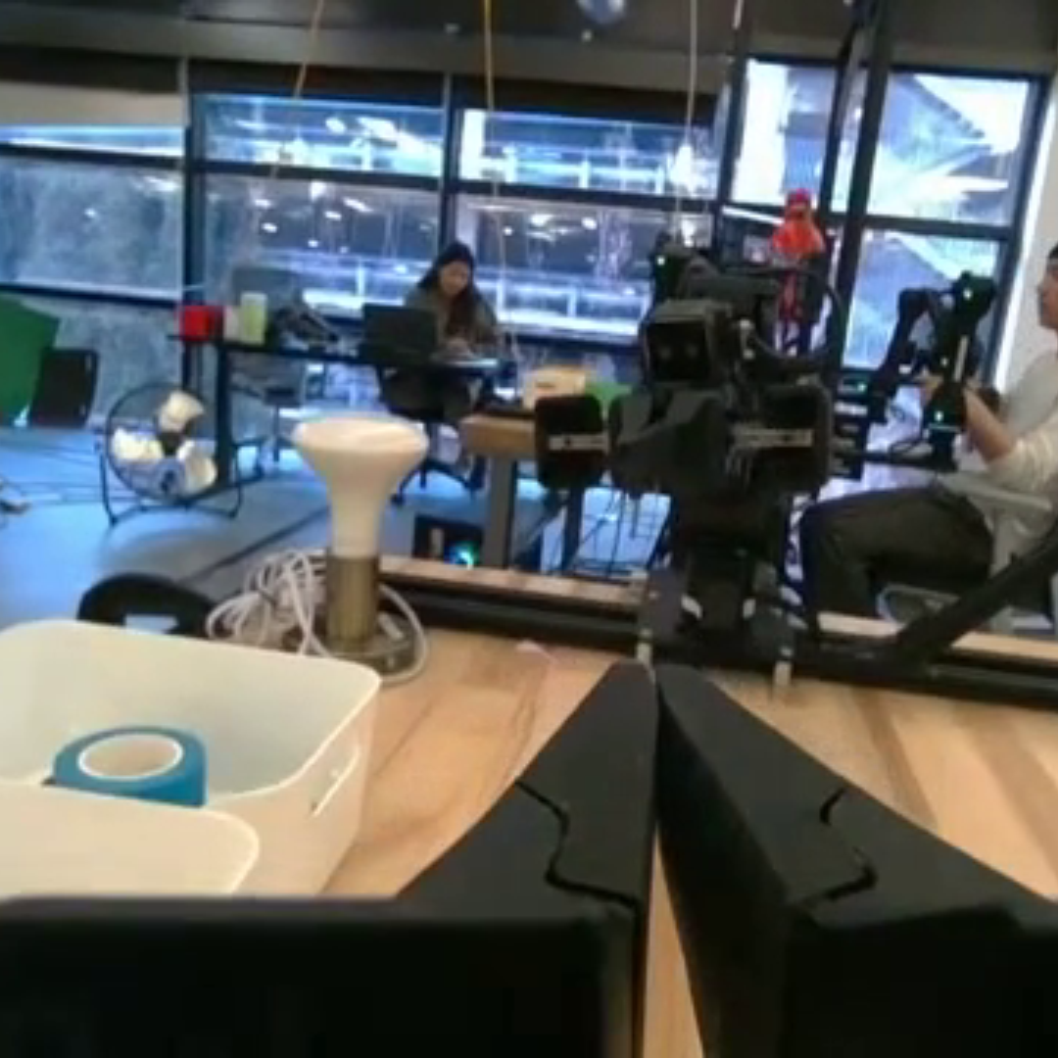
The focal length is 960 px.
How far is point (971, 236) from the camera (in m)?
4.464
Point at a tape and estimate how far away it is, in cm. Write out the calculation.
Location: (127, 762)
Edge pixels: (61, 750), (204, 770)
Size in pixels = √((204 - 61)² + (770 - 750)²) = 144 px
Actual size ≈ 6.2 cm
Depth = focal length · actual size / size in pixels = 960 · 6.2 / 144 = 41.3 cm
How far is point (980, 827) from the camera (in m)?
0.536
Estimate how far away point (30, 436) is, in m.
4.788
